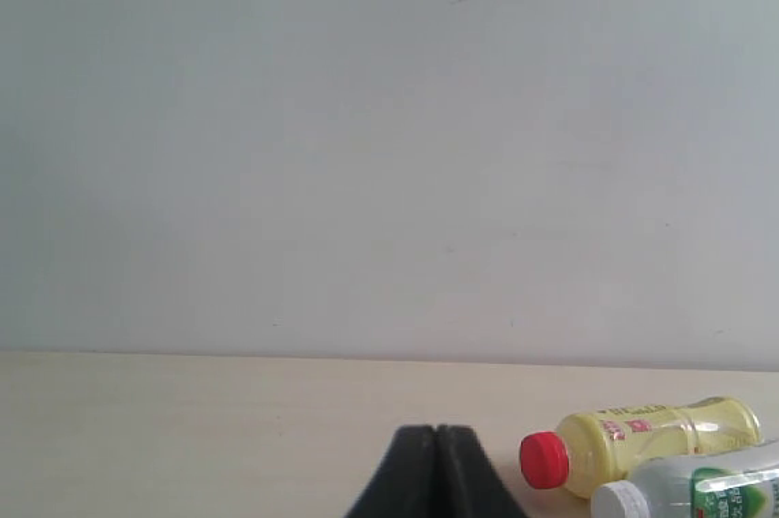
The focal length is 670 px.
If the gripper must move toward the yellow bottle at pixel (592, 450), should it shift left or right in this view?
right
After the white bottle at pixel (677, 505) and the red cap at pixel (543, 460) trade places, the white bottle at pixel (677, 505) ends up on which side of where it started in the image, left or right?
left
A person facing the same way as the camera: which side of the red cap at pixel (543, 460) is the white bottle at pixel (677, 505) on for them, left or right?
right
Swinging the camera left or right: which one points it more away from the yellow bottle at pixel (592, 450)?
left
